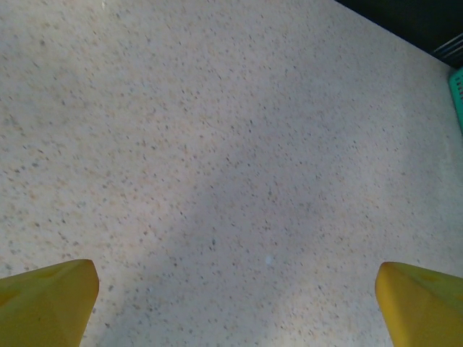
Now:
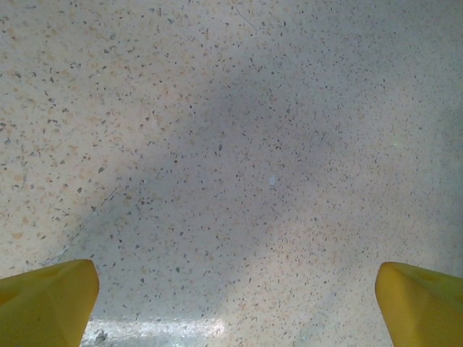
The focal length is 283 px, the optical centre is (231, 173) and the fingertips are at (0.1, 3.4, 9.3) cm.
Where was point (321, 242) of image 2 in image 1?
[331, 309]
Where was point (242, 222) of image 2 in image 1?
[247, 307]
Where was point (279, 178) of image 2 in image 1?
[274, 256]
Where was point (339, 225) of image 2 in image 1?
[346, 287]
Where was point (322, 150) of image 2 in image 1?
[310, 220]
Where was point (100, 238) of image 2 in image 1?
out of view
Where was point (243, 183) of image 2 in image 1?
[241, 270]
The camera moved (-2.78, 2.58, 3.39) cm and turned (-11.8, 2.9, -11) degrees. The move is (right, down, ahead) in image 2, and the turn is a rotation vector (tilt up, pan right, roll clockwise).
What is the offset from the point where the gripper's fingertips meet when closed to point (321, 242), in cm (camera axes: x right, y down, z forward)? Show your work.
In image 1: (331, 309)
Lens distortion: small
Without the rotation = (331, 309) rotated by (11.8, -2.9, 11) degrees = (288, 255)
Disparity in x = 288 − 321 = -33 px
Pixels from centre = 288 − 231 = 57 px
Depth = (focal length × move right − pixels from centre × move ahead) / disparity = (283 × (-2.78) − 57 × 3.39) / (-33) = (-786.74 − 193.23) / (-33) = -979.97 / (-33) = 29.7 cm
Right of the camera = (x − centre x) × depth / focal length = (321 − 231) × 29.7 / 283 = 9.4 cm
Down from the camera = (y − centre y) × depth / focal length = (242 − 173) × 29.7 / 283 = 7.2 cm
Offset = (right, down, depth) − fingertips = (9.4, 7.2, 29.7) − (0.1, 3.4, 9.3) = (9.3, 3.8, 20.4) cm
Between the fingers? no
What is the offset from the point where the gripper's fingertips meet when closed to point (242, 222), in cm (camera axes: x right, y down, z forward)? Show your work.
In image 1: (247, 307)
Lens distortion: small
Without the rotation = (247, 307) rotated by (11.8, -2.9, 11) degrees = (213, 241)
Disparity in x = 213 − 242 = -29 px
Pixels from centre = 213 − 231 = -18 px
Depth = (focal length × move right − pixels from centre × move ahead) / disparity = (283 × (-2.78) − (-18) × 3.39) / (-29) = (-786.74 − (-61.02)) / (-29) = -725.72 / (-29) = 25.0 cm
Right of the camera = (x − centre x) × depth / focal length = (242 − 231) × 25.0 / 283 = 1.0 cm
Down from the camera = (y − centre y) × depth / focal length = (222 − 173) × 25.0 / 283 = 4.3 cm
Offset = (right, down, depth) − fingertips = (1.0, 4.3, 25.0) − (0.1, 3.4, 9.3) = (0.9, 0.9, 15.7) cm
Between the fingers? no
